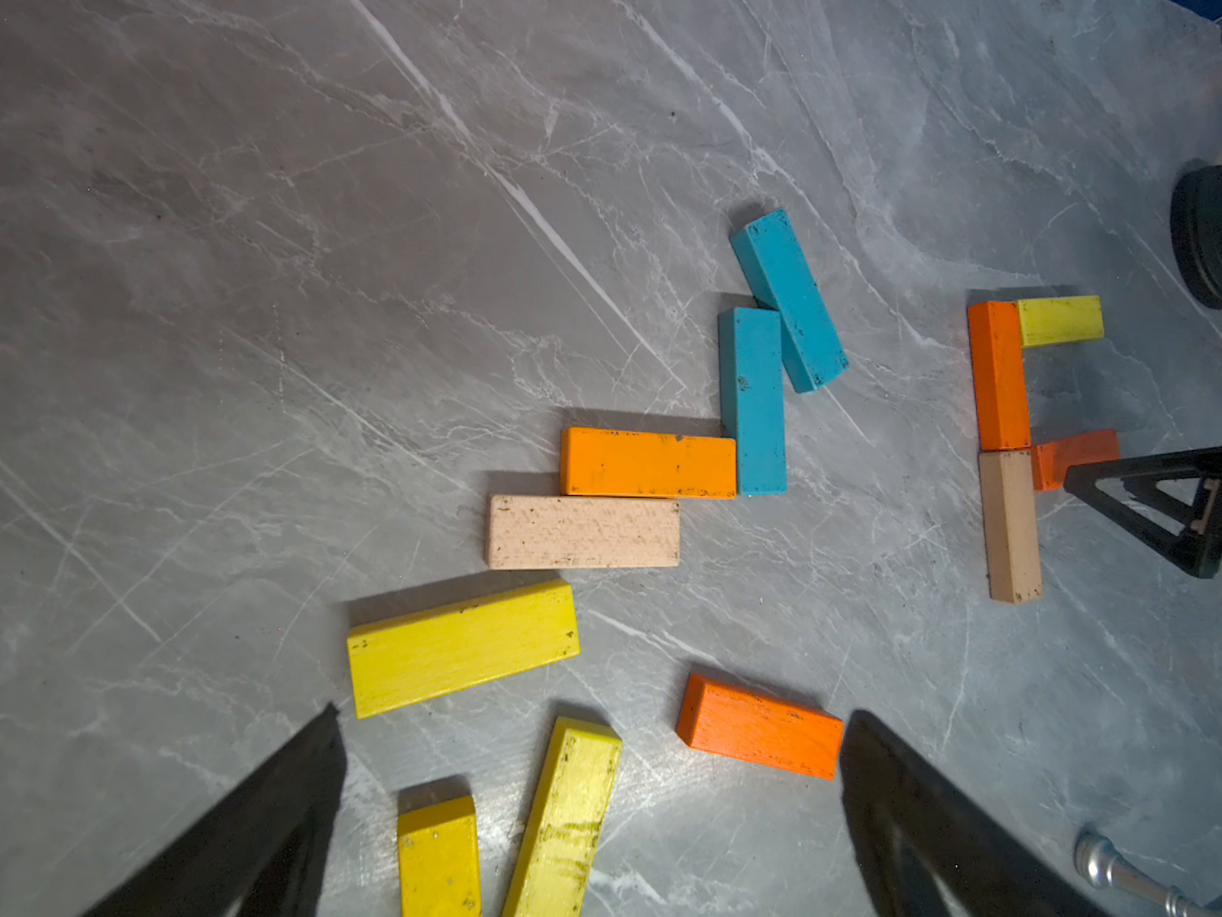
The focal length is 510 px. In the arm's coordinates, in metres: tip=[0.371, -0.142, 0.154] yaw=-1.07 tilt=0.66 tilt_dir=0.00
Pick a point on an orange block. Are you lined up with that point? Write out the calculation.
Orange block: at (743, 724)
Spot straight below the gripper: (493, 614)
Offset right in the image ≈ 0.120 m
Offset up in the image ≈ -0.056 m
Image right, in the arm's axes = (cos(yaw), sin(yaw)) = (cos(-1.07), sin(-1.07)) = (0.480, -0.877)
Image up, in the arm's axes = (-sin(yaw), cos(yaw)) = (0.877, 0.480)
Move = offset right × image right + offset up × image up = 0.120 × (0.480, -0.877) + (-0.056) × (0.877, 0.480) = (0.008, -0.132) m
Target = tip + move = (0.371, -0.142) + (0.008, -0.132) = (0.379, -0.274) m
Length of the move = √(0.008² + (-0.132)²) = 0.132 m
Lined up (within 0.02 m)? 0.132 ≥ 0.02, so no
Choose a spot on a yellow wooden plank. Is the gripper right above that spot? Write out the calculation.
Yellow wooden plank: at (438, 851)
Spot straight below the gripper: (493, 614)
Offset right in the image ≈ -0.019 m
Offset up in the image ≈ -0.082 m
Image right, in the arm's axes = (cos(yaw), sin(yaw)) = (cos(-1.07), sin(-1.07)) = (0.480, -0.877)
Image up, in the arm's axes = (-sin(yaw), cos(yaw)) = (0.877, 0.480)
Move = offset right × image right + offset up × image up = -0.019 × (0.480, -0.877) + (-0.082) × (0.877, 0.480) = (-0.081, -0.023) m
Target = tip + move = (0.371, -0.142) + (-0.081, -0.023) = (0.290, -0.165) m
Length of the move = √((-0.081)² + (-0.023)²) = 0.084 m
Lined up (within 0.02 m)? 0.084 ≥ 0.02, so no
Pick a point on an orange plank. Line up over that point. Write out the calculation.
Orange plank: at (1003, 409)
Spot straight below the gripper: (493, 614)
Offset right in the image ≈ 0.318 m
Offset up in the image ≈ 0.097 m
Image right, in the arm's axes = (cos(yaw), sin(yaw)) = (cos(-1.07), sin(-1.07)) = (0.480, -0.877)
Image up, in the arm's axes = (-sin(yaw), cos(yaw)) = (0.877, 0.480)
Move = offset right × image right + offset up × image up = 0.318 × (0.480, -0.877) + 0.097 × (0.877, 0.480) = (0.238, -0.232) m
Target = tip + move = (0.371, -0.142) + (0.238, -0.232) = (0.609, -0.374) m
Length of the move = √(0.238² + (-0.232)²) = 0.332 m
Lined up already (within 0.02 m)? 0.332 ≥ 0.02, so no
